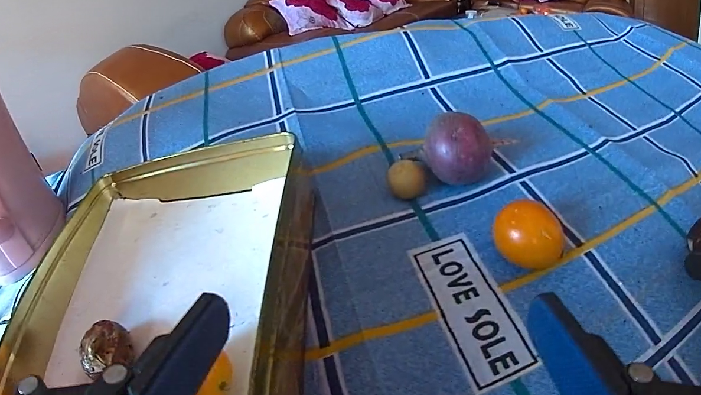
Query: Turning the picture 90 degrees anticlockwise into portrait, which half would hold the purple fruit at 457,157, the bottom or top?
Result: Top
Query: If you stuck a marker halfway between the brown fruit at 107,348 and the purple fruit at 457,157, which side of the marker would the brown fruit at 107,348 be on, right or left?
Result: Left
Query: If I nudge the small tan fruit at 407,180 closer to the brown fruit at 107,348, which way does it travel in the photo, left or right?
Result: Left
